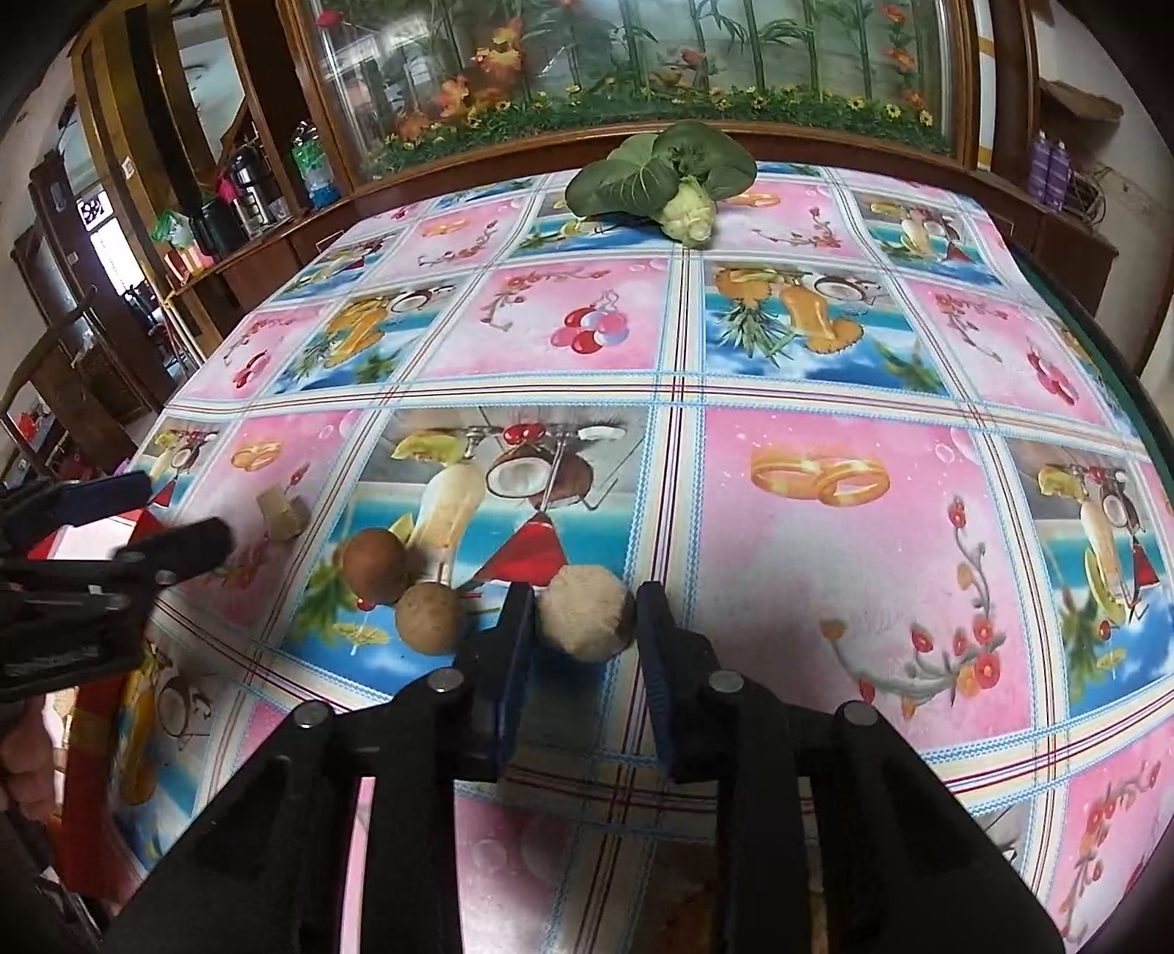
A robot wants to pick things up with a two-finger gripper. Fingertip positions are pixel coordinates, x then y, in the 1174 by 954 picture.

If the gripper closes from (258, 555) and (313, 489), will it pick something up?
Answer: Yes

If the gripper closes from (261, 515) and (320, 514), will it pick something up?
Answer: Yes

